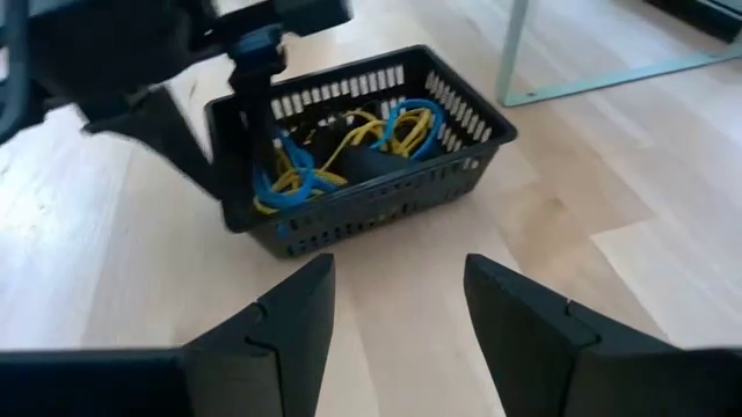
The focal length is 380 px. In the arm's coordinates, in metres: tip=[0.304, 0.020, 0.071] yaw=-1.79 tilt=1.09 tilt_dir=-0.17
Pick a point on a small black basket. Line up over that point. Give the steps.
Small black basket: at (406, 74)
Spot straight below the gripper: (409, 372)
Error right in the image ≈ 0.011 m
Error up in the image ≈ 0.189 m
Image right, in the arm's axes = (cos(yaw), sin(yaw)) = (cos(-1.79), sin(-1.79)) = (-0.217, -0.976)
Image up, in the arm's axes = (-sin(yaw), cos(yaw)) = (0.976, -0.217)
Move = error right × image right + error up × image up = 0.011 × (-0.217, -0.976) + 0.189 × (0.976, -0.217) = (0.182, -0.052) m
New position = tip + move = (0.304, 0.020) + (0.182, -0.052) = (0.486, -0.032) m
Distance to move = √(0.182² + (-0.052)²) = 0.189 m
Lined up before moving (within 0.02 m)? 0.189 ≥ 0.02, so no
